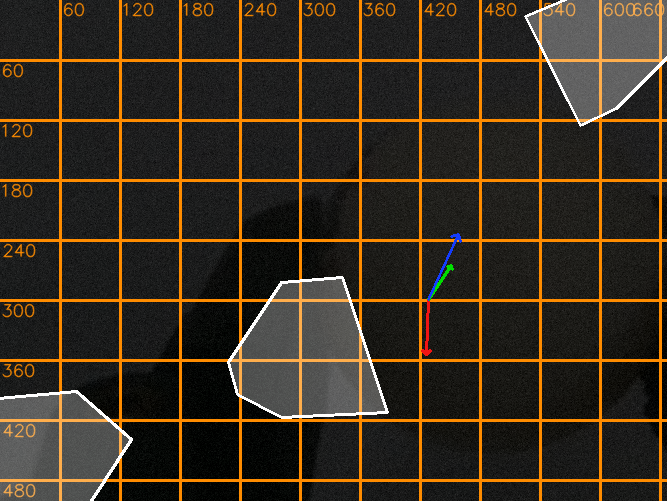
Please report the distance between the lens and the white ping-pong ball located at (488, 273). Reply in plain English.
The distance between the lens and the white ping-pong ball located at (488, 273) is 6.8 cm.

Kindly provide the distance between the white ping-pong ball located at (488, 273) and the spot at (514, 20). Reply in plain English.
The distance of the white ping-pong ball located at (488, 273) from the spot at (514, 20) is about 18.4 cm.

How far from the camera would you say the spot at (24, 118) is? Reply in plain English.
The camera is separated from the spot at (24, 118) by 20.5 cm.

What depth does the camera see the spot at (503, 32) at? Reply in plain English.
Measured from the camera, the spot at (503, 32) is 23.1 cm away.

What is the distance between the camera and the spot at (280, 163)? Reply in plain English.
The distance between the lens and the spot at (280, 163) is 20.4 cm.

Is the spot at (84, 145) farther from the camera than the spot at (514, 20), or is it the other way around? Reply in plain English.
For the spot at (84, 145) versus the spot at (514, 20), the deeper object is the spot at (514, 20).

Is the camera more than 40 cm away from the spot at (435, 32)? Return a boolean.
false

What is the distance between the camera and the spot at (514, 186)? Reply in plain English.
The estimated depth of the spot at (514, 186) from the camera is 6.9 cm.

